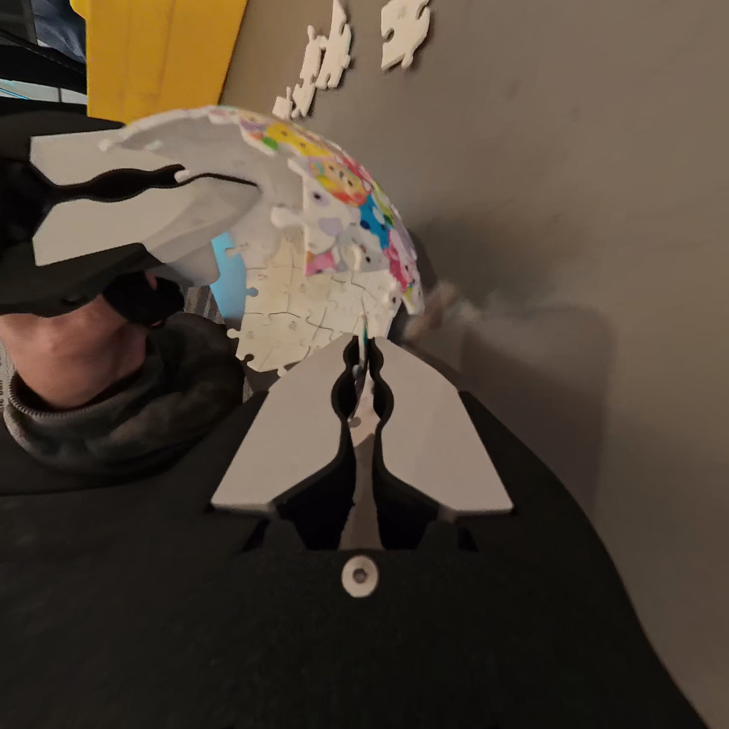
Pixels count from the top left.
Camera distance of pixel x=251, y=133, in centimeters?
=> 7.5 centimeters
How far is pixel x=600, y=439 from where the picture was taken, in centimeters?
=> 10.1 centimeters
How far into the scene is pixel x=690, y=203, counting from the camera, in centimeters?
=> 8.3 centimeters
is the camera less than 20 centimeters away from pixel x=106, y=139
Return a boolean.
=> true
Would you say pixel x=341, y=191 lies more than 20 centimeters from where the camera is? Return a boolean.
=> false
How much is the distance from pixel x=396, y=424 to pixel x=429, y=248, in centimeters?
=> 9.6 centimeters
